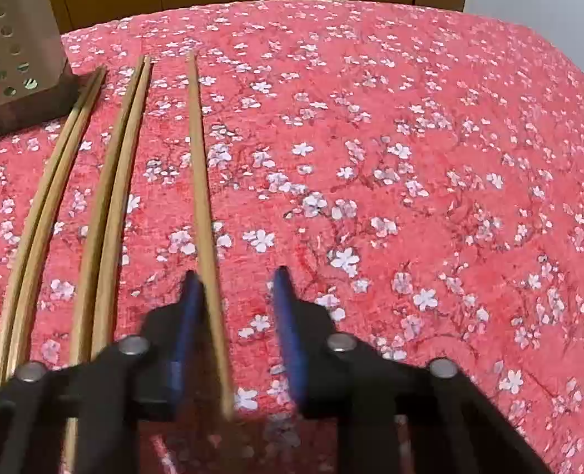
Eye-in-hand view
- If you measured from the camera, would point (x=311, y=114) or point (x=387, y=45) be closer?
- Point (x=311, y=114).
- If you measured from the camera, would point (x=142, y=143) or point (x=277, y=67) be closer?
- Point (x=142, y=143).
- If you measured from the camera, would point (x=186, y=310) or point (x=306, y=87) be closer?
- Point (x=186, y=310).
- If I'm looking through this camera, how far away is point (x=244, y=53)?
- Around 23.7 cm.
